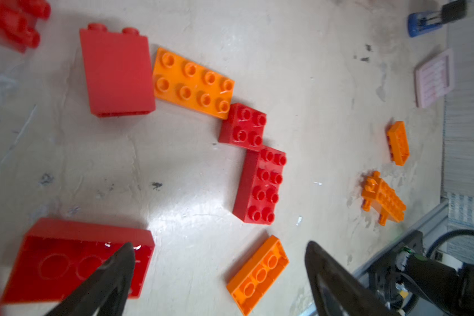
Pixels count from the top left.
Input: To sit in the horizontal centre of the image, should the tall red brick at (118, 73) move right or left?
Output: Right.
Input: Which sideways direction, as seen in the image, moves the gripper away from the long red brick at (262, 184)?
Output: Left.
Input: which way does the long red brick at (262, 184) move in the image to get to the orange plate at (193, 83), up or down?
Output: Up.
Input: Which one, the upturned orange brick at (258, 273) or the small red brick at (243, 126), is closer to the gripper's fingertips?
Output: The small red brick.
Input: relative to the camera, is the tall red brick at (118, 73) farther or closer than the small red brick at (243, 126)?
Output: Closer.
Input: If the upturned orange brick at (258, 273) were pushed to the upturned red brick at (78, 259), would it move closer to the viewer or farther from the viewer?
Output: Closer.
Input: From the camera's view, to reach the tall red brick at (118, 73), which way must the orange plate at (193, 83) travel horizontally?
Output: Left.
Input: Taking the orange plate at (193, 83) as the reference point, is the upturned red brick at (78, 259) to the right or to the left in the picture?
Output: Left.
